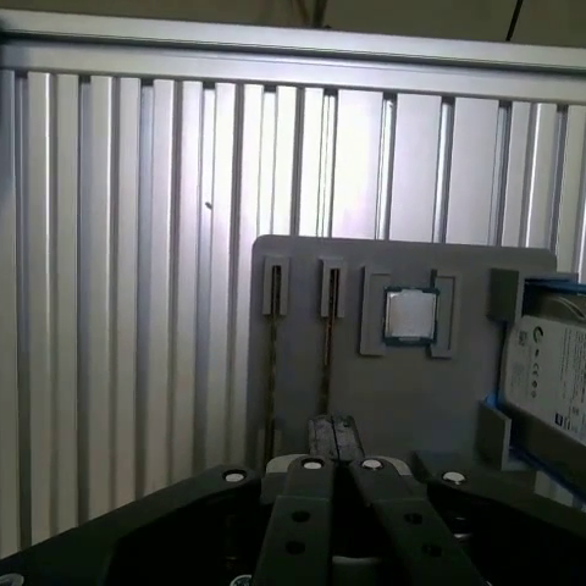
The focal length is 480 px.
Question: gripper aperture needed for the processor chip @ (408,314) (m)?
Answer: Approx. 0.03 m.

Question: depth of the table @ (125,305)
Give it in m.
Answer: Approx. 0.32 m.

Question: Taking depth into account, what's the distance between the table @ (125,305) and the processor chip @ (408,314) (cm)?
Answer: Approx. 19 cm.

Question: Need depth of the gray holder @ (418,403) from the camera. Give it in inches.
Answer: Approx. 13 in.

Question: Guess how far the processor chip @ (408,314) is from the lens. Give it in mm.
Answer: Approx. 312 mm.

